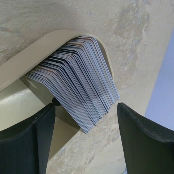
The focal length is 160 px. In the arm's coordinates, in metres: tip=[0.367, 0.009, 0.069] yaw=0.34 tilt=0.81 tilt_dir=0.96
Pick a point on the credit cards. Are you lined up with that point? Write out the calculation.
Credit cards: at (79, 80)
Spot straight below the gripper: (86, 105)
Error right in the image: about -0.009 m
Error up in the image: about 0.030 m
Image right, in the arm's axes = (cos(yaw), sin(yaw)) = (cos(0.34), sin(0.34)) = (0.943, 0.333)
Image up, in the arm's axes = (-sin(yaw), cos(yaw)) = (-0.333, 0.943)
Move = error right * image right + error up * image up = -0.009 * (0.943, 0.333) + 0.030 * (-0.333, 0.943) = (-0.018, 0.025) m
New position = tip + move = (0.367, 0.009) + (-0.018, 0.025) = (0.349, 0.034) m
Distance to move = sqrt((-0.018)^2 + 0.025^2) = 0.031 m
Lined up (within 0.02 m)? 0.031 >= 0.02, so no
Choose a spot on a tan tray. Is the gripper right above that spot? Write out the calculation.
Tan tray: at (0, 77)
Spot straight below the gripper: (86, 105)
Error right in the image: about -0.060 m
Error up in the image: about 0.036 m
Image right, in the arm's axes = (cos(yaw), sin(yaw)) = (cos(0.34), sin(0.34)) = (0.943, 0.333)
Image up, in the arm's axes = (-sin(yaw), cos(yaw)) = (-0.333, 0.943)
Move = error right * image right + error up * image up = -0.060 * (0.943, 0.333) + 0.036 * (-0.333, 0.943) = (-0.069, 0.014) m
New position = tip + move = (0.367, 0.009) + (-0.069, 0.014) = (0.298, 0.023) m
Distance to move = sqrt((-0.069)^2 + 0.014^2) = 0.070 m
Lined up (within 0.02 m)? 0.070 >= 0.02, so no
